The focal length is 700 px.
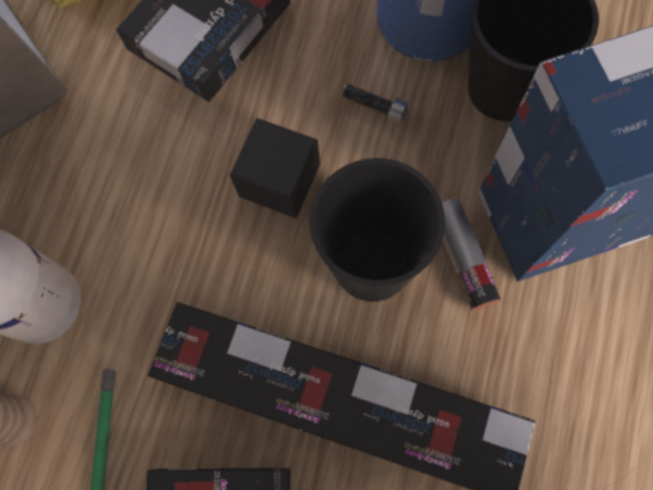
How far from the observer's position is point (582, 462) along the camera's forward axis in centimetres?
38.9

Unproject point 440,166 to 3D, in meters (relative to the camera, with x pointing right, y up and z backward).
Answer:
(0.071, 0.050, -0.442)

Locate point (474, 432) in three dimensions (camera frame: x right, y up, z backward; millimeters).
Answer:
(76, -96, -361)

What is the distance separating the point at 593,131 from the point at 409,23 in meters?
0.178

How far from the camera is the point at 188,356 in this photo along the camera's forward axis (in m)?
0.377

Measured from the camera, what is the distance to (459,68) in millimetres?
460

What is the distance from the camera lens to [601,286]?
1.367ft

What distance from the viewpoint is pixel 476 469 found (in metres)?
0.356

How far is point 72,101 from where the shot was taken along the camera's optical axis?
464 millimetres

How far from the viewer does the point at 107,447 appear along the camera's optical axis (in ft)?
1.302

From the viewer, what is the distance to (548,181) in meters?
0.323

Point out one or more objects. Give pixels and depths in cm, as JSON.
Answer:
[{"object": "cup", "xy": [377, 226], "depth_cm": 42.2}, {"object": "box", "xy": [345, 402], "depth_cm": 36.8}, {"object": "block", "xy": [275, 167], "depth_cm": 40.3}]
